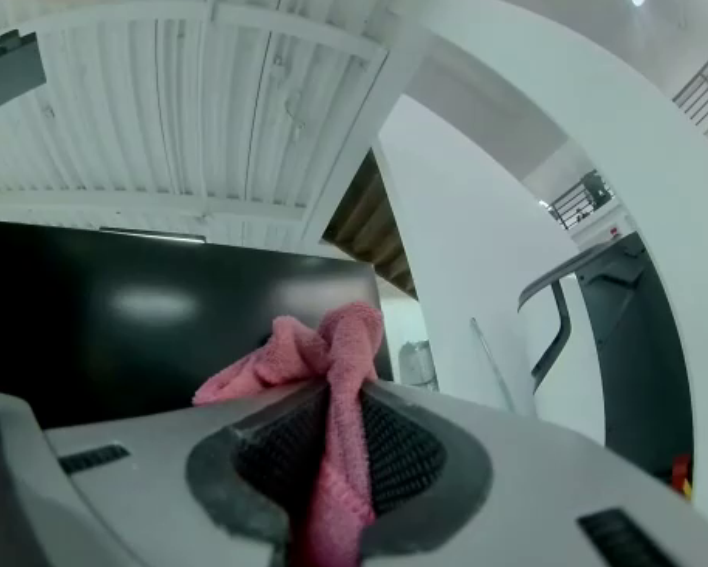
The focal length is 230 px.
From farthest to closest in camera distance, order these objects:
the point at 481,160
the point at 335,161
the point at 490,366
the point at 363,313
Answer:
1. the point at 481,160
2. the point at 335,161
3. the point at 490,366
4. the point at 363,313

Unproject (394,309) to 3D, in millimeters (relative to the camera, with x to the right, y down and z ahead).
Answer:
(738, 472, 4262)

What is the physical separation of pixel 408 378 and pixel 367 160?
7.193 ft

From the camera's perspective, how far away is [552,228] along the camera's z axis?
273.3 cm

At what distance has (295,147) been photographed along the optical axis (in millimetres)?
1803

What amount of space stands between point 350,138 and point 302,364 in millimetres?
1821

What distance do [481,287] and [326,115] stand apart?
5.499ft

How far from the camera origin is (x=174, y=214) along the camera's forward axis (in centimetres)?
195.5

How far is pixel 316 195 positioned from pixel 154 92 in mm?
1600

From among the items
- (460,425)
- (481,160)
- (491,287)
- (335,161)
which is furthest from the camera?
(481,160)

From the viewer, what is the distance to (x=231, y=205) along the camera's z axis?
85.37 inches

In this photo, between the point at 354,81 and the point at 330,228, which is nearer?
the point at 354,81

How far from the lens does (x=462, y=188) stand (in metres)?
1.78

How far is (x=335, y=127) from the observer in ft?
5.23

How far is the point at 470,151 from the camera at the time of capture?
2.42m

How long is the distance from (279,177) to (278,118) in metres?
0.63

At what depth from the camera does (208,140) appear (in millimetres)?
1522

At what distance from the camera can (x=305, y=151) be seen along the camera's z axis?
1851 millimetres

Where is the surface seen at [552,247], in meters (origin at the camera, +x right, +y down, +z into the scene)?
(2.393, -0.400, 2.340)

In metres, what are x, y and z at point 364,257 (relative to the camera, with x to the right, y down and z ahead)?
(0.140, -0.327, 2.982)

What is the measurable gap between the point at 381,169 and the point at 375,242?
1.29 metres

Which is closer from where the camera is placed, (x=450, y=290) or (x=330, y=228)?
(x=450, y=290)
